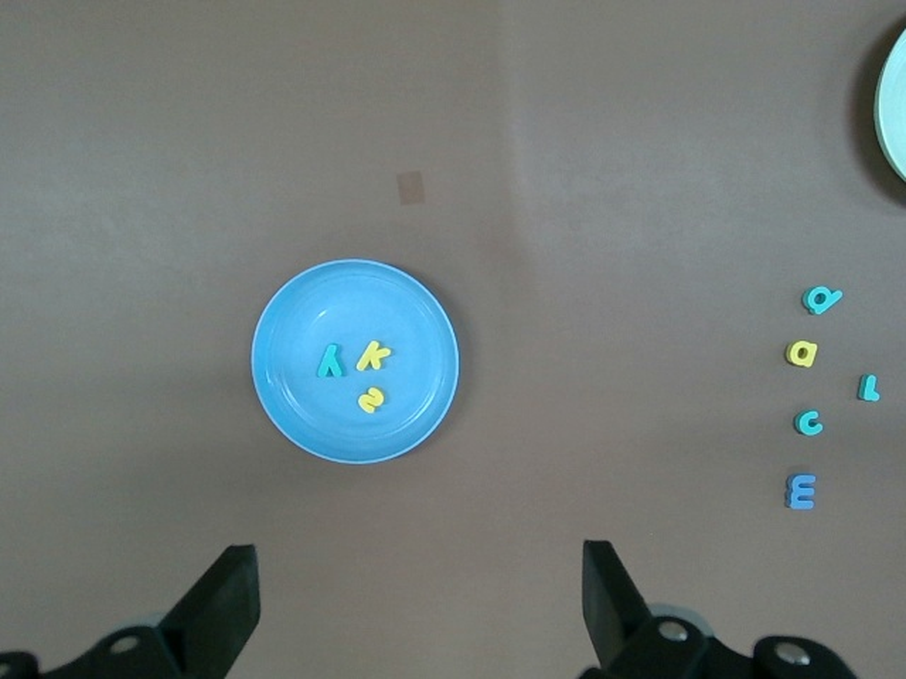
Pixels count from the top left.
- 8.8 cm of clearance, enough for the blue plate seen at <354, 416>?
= no
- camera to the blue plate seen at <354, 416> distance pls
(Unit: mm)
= 547
